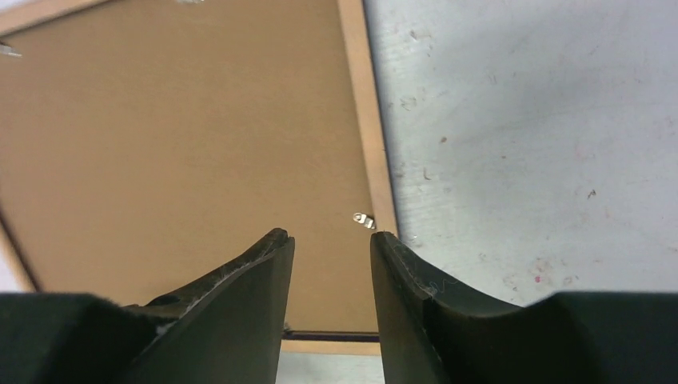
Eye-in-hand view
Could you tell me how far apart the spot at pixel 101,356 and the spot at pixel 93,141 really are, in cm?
35.7 cm

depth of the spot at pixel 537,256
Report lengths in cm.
25.8 cm

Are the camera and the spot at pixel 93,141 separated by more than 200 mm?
Yes

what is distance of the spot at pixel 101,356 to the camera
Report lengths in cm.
3.7 cm

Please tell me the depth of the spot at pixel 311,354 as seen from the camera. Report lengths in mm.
347 mm

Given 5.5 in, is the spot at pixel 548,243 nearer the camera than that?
No

